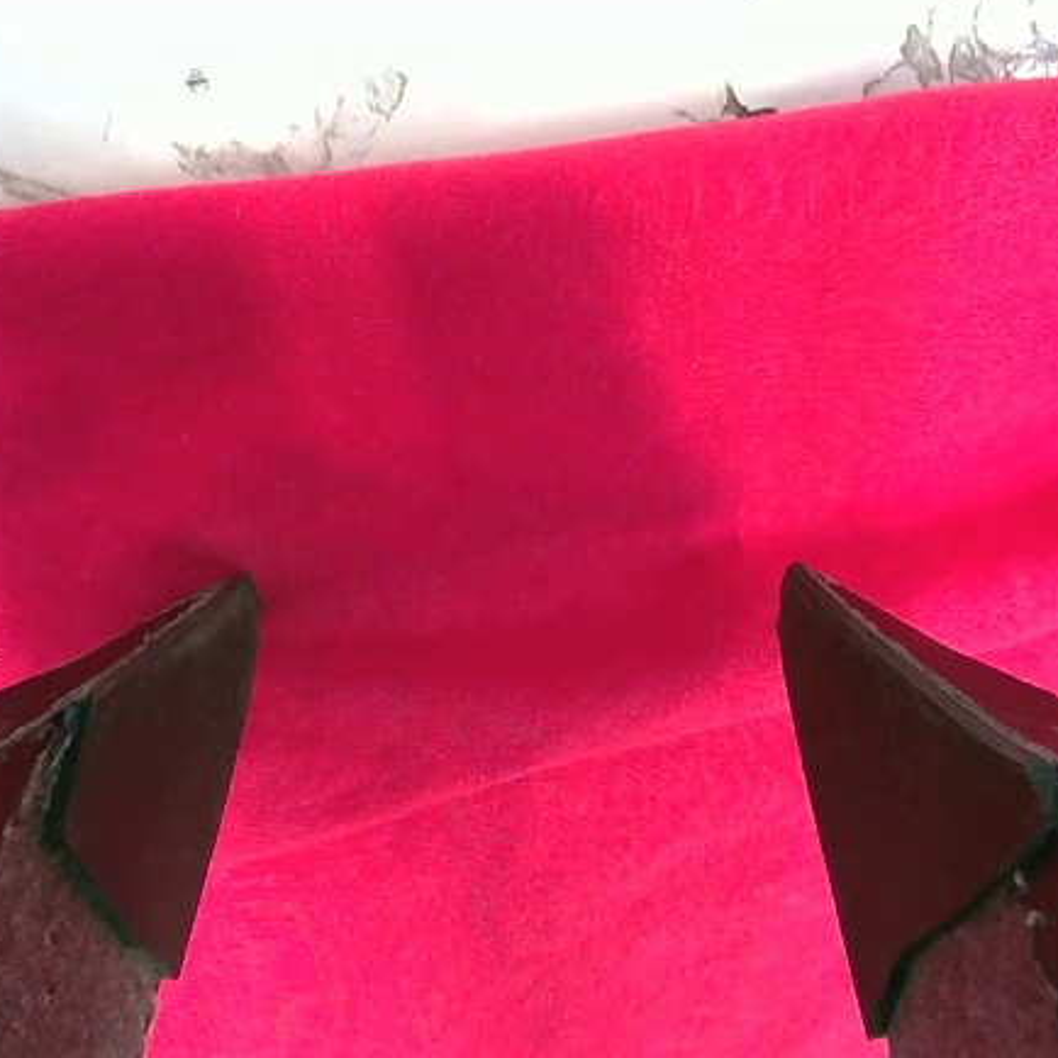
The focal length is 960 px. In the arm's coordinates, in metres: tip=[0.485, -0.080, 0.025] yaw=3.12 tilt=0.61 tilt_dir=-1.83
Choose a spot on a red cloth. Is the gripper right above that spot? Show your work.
Red cloth: at (518, 422)
Spot straight below the gripper: (511, 591)
Error right in the image ≈ 0.000 m
Error up in the image ≈ 0.029 m
Image right, in the arm's axes = (cos(yaw), sin(yaw)) = (cos(3.12), sin(3.12)) = (-1.000, 0.022)
Image up, in the arm's axes = (-sin(yaw), cos(yaw)) = (-0.022, -1.000)
Move = error right * image right + error up * image up = 0.000 * (-1.000, 0.022) + 0.029 * (-0.022, -1.000) = (-0.001, -0.029) m
New position = tip + move = (0.485, -0.080) + (-0.001, -0.029) = (0.484, -0.109) m
Distance to move = sqrt((-0.001)^2 + (-0.029)^2) = 0.029 m
Lined up (within 0.02 m)? 0.029 >= 0.02, so no
